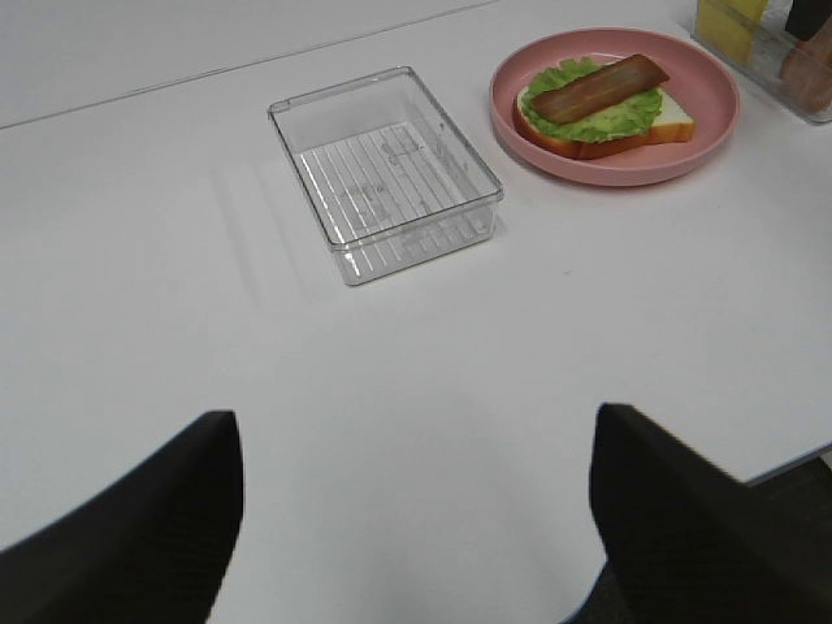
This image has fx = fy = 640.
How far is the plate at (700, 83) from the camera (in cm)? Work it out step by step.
Actual span ≈ 20.4 cm
Opposite edges: (490, 107), (739, 107)
Apparent span = 739 - 490 = 249 px
Distance = focal length · actual span / apparent span = 640 · 20.4 / 249 = 52.4 cm
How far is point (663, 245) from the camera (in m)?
0.481
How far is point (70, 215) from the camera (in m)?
0.542
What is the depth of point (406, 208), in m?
0.524
